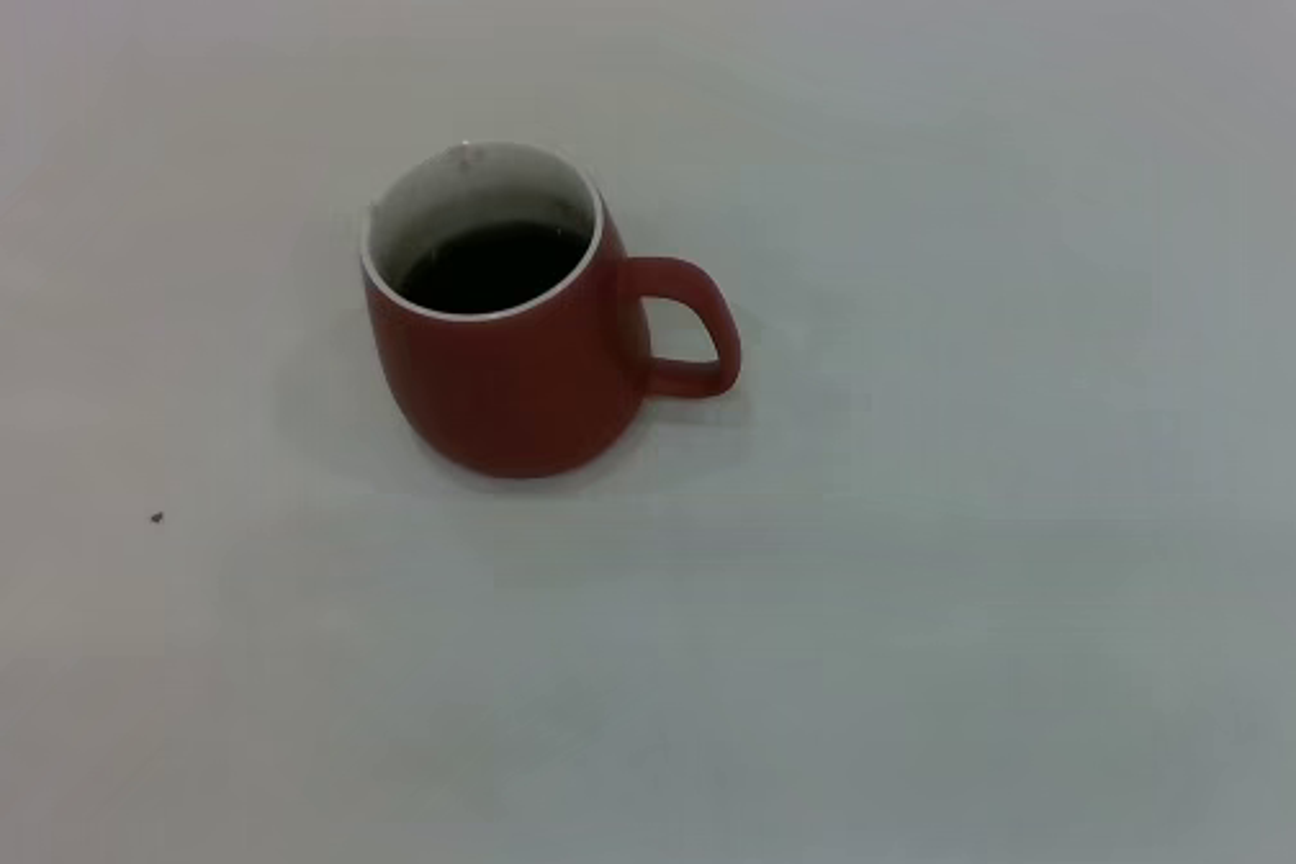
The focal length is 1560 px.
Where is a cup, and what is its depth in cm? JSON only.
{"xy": [523, 387], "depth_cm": 52.6}
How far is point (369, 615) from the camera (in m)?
0.545
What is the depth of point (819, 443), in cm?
58.7
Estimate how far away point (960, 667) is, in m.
0.540
